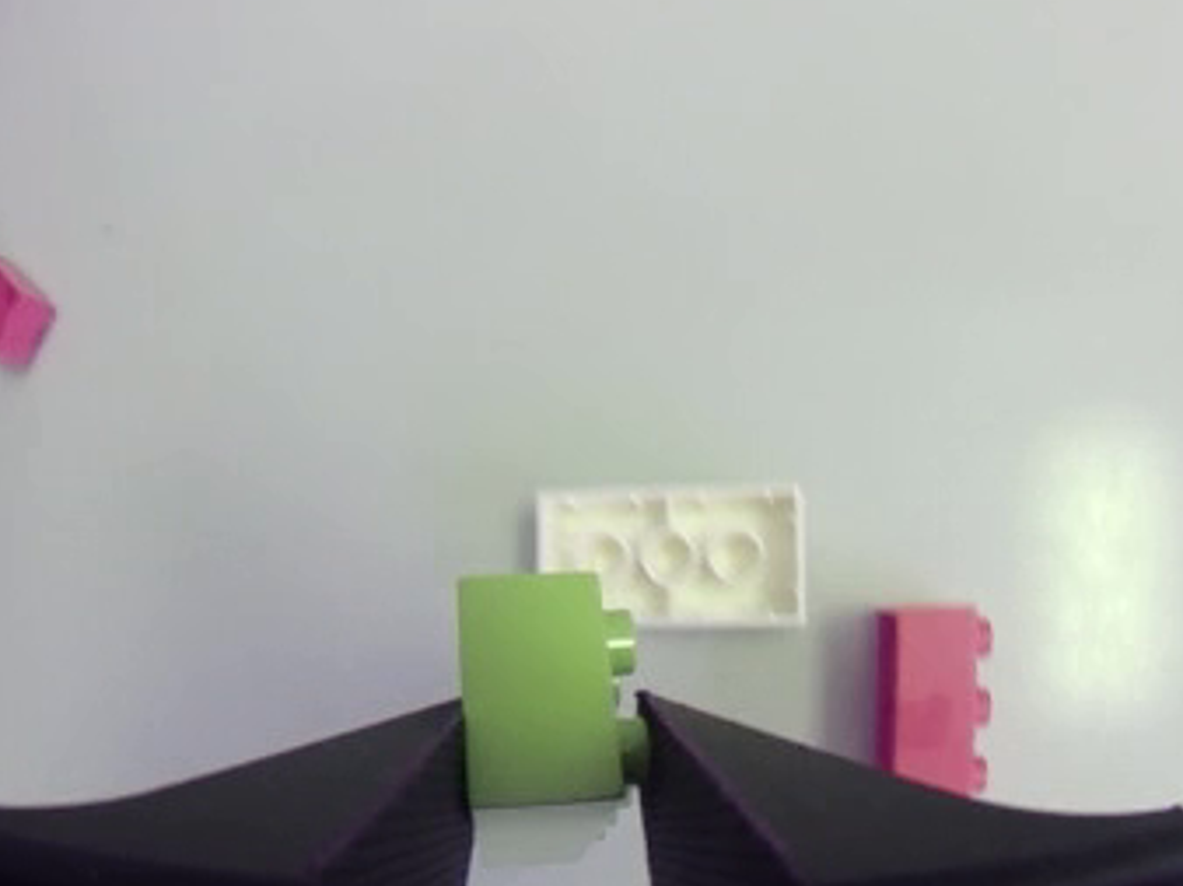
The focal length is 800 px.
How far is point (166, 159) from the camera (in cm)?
27.8
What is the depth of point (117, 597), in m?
0.257
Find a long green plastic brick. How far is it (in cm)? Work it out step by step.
Position in the image: (537, 695)
Endpoints: (541, 574), (555, 802)
Apparent size = √((555 − 541)² + (802 − 574)²) = 228 px
True size ≈ 3.4 cm
Depth = focal length × true size / apparent size = 800 × 3.4 / 228 = 11.9 cm
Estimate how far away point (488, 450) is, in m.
0.224
